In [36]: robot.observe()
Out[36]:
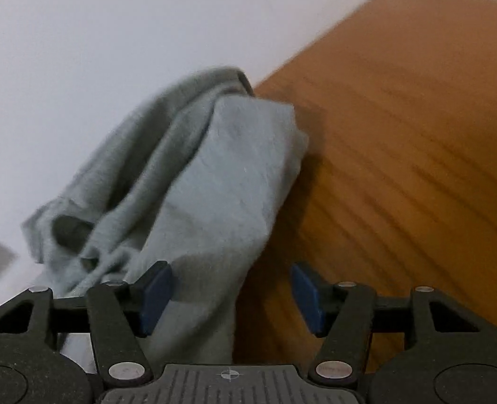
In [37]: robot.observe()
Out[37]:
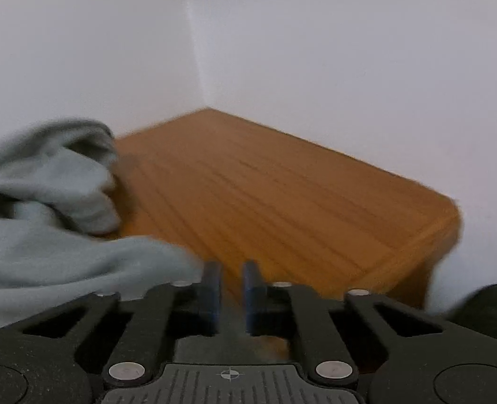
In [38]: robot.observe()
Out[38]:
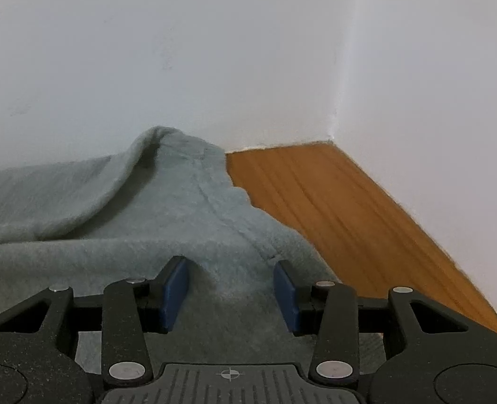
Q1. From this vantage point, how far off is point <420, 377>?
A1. The camera is separated from point <420, 377> by 5.3 cm.

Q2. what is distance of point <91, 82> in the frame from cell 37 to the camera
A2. The photo places point <91, 82> in the frame from cell 37 at a depth of 43.9 cm.

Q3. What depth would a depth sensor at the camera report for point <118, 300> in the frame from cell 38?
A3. Point <118, 300> in the frame from cell 38 sits 8.2 cm from the camera.

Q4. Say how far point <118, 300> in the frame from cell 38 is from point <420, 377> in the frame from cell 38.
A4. The Euclidean distance from point <118, 300> in the frame from cell 38 to point <420, 377> in the frame from cell 38 measures 7.1 cm.

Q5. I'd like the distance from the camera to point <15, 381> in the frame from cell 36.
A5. Point <15, 381> in the frame from cell 36 lies at roughly 4.6 cm from the camera.

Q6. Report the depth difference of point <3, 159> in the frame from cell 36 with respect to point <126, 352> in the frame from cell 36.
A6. Behind point <126, 352> in the frame from cell 36, at a greater camera distance, sits point <3, 159> in the frame from cell 36, by 24.4 cm.

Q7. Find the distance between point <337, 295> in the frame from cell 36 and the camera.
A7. Point <337, 295> in the frame from cell 36 sits 9.8 cm from the camera.

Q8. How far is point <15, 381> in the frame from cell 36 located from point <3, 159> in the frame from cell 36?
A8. The vector from point <15, 381> in the frame from cell 36 to point <3, 159> in the frame from cell 36 has a length of 34.9 cm.

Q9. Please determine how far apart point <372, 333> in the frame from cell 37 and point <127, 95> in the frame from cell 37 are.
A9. In the real scene, point <372, 333> in the frame from cell 37 and point <127, 95> in the frame from cell 37 are separated by 48.8 cm, point to point.

